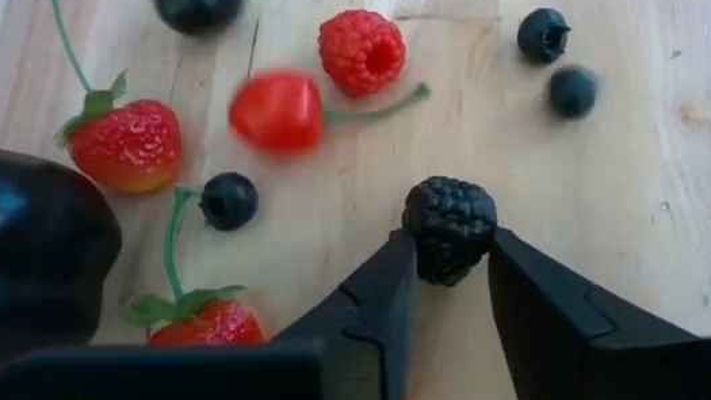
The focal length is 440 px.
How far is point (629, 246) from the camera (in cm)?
11.8
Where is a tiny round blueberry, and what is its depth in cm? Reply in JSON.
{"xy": [229, 195], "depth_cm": 11.6}
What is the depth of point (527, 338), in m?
0.086
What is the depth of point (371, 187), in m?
0.125
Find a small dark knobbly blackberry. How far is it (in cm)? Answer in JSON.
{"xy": [450, 214], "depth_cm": 10.5}
